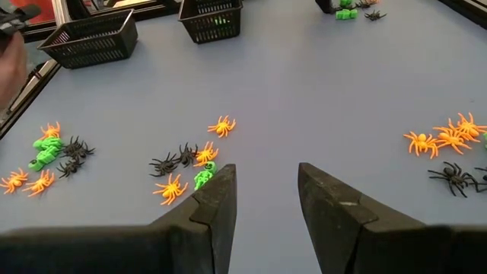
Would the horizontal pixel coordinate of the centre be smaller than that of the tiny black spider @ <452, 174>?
yes
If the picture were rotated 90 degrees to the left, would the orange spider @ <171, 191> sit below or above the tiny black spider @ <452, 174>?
below
